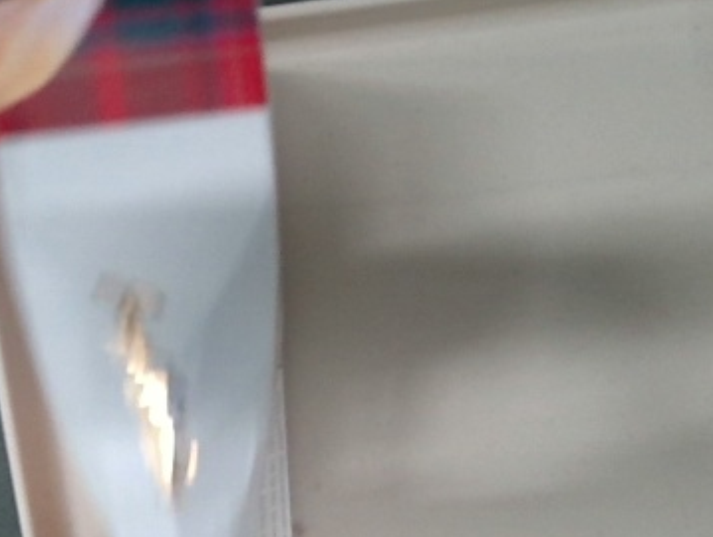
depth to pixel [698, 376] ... 21.0 cm
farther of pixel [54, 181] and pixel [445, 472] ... pixel [445, 472]
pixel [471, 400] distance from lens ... 20.4 cm
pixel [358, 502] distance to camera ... 20.1 cm
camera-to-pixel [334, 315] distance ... 19.9 cm
